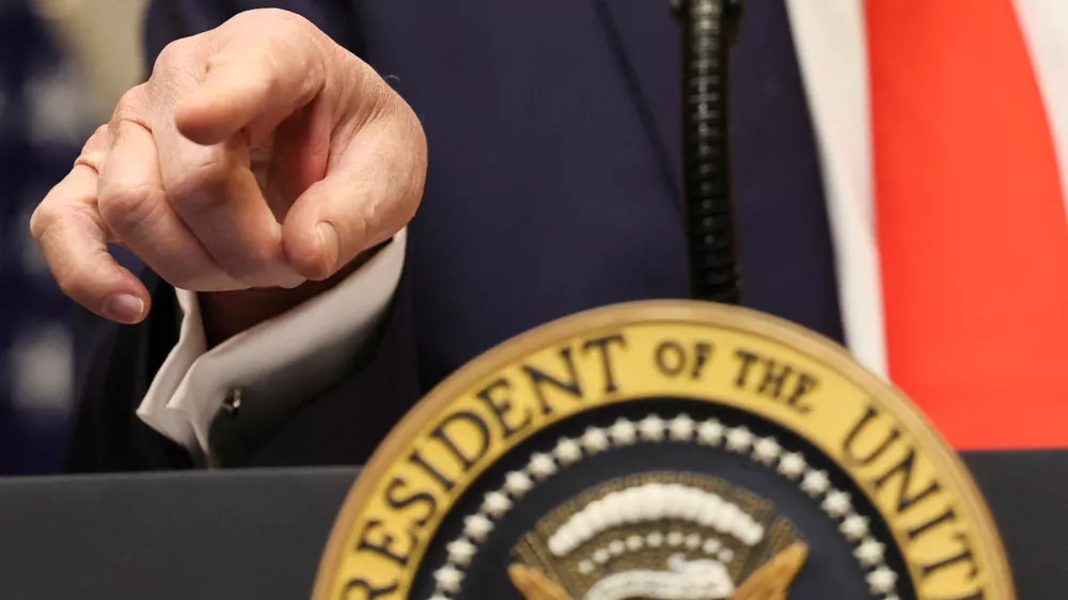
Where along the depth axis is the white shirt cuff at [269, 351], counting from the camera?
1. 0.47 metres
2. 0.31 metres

1

